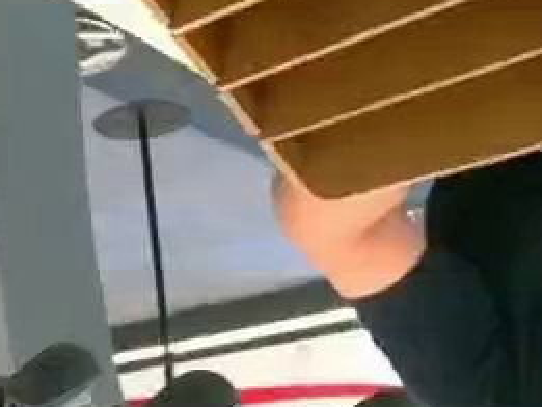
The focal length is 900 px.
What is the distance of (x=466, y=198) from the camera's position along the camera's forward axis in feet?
3.067

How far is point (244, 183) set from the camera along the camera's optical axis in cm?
356.1

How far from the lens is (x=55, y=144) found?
1.488m

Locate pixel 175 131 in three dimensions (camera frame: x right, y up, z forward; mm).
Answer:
(-315, 232, 2903)

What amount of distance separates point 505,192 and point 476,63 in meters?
0.677

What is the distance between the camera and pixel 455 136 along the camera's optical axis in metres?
0.286

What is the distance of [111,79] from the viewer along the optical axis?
96.32 inches

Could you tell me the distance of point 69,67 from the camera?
1.549 m

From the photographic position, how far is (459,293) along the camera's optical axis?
840mm

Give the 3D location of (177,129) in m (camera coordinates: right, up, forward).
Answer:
(-0.305, 0.236, 2.866)

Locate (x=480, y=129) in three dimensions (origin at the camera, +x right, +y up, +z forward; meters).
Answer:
(0.063, 0.022, 0.283)

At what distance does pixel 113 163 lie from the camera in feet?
9.868

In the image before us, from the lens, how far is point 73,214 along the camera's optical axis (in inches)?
58.90
